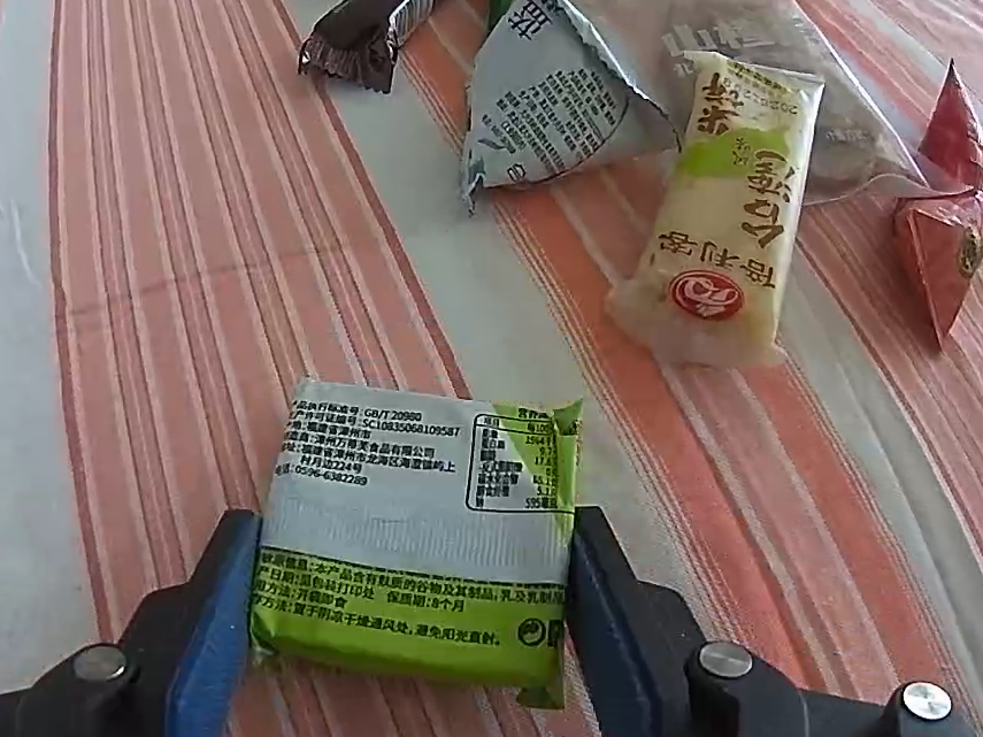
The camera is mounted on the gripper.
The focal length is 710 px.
<question>does moving the green-and-white snack packet at (414,542) to the brown chocolate bar at (356,44) mean bringing it closer to the camera or farther from the camera?</question>
<answer>farther</answer>
<question>Image question: is the brown chocolate bar at (356,44) up or down from the green-and-white snack packet at (414,542)?</question>
<answer>up</answer>
<question>Does the green-and-white snack packet at (414,542) exceed the width that fits between gripper fingers opened to 8.3 centimeters? Write 1 for yes and 0 for no.</question>
<answer>0</answer>
